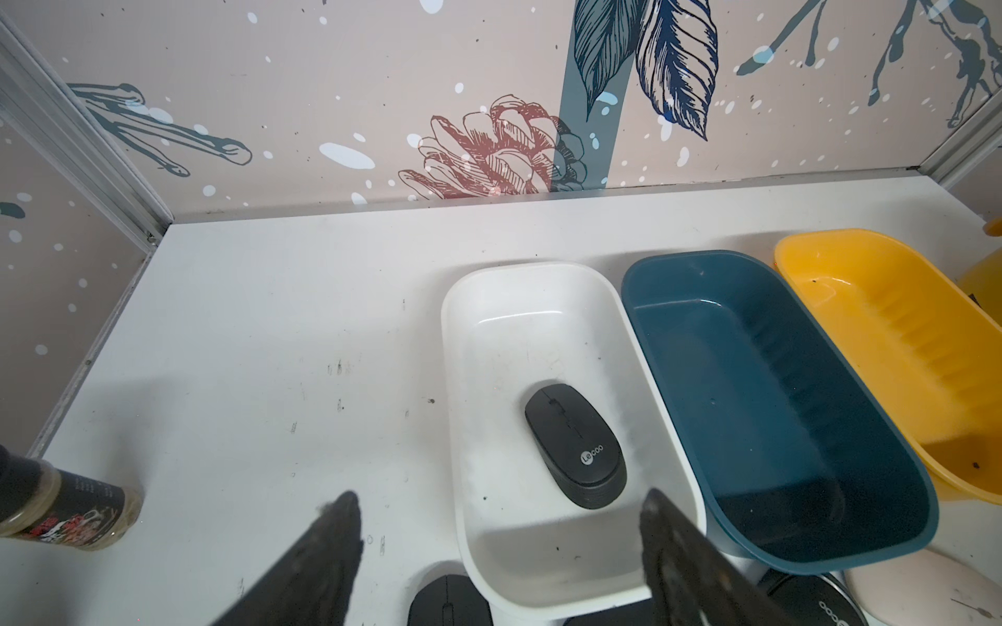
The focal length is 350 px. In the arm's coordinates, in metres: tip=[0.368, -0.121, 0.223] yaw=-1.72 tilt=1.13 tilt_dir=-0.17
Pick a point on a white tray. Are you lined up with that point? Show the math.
White tray: pixel (534, 322)
Where the gripper would land if lowered straight down: (486, 562)
Gap right in the image ≈ 0.046 m
Gap up in the image ≈ 0.199 m
Image right, in the arm's axes = (cos(yaw), sin(yaw)) = (cos(-1.72), sin(-1.72)) = (-0.149, -0.989)
Image up, in the arm's axes = (-sin(yaw), cos(yaw)) = (0.989, -0.149)
Move = gap right * image right + gap up * image up = 0.046 * (-0.149, -0.989) + 0.199 * (0.989, -0.149) = (0.190, -0.075) m
Target = tip + move = (0.368, -0.121) + (0.190, -0.075) = (0.558, -0.196) m
Distance to move = sqrt(0.190^2 + (-0.075)^2) = 0.204 m
Lined up (within 0.02 m)? 0.204 >= 0.02, so no
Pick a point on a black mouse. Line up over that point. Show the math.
Black mouse: pixel (575, 440)
Where the gripper would land if lowered straight down: (486, 562)
Gap right in the image ≈ 0.069 m
Gap up in the image ≈ 0.075 m
Image right, in the arm's axes = (cos(yaw), sin(yaw)) = (cos(-1.72), sin(-1.72)) = (-0.149, -0.989)
Image up, in the arm's axes = (-sin(yaw), cos(yaw)) = (0.989, -0.149)
Move = gap right * image right + gap up * image up = 0.069 * (-0.149, -0.989) + 0.075 * (0.989, -0.149) = (0.064, -0.079) m
Target = tip + move = (0.368, -0.121) + (0.064, -0.079) = (0.432, -0.200) m
Distance to move = sqrt(0.064^2 + (-0.079)^2) = 0.102 m
Lined up already (within 0.02 m)? 0.102 >= 0.02, so no
